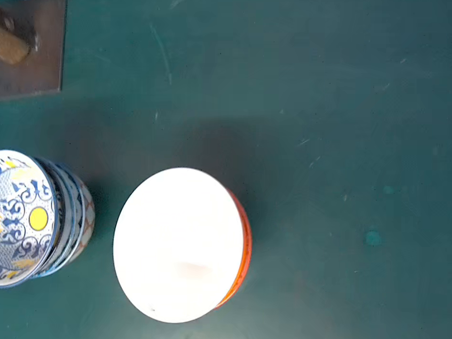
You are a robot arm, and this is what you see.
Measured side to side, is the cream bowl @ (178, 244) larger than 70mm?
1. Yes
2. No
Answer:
1. Yes
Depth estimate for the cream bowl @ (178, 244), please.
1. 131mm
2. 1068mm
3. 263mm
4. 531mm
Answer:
3. 263mm
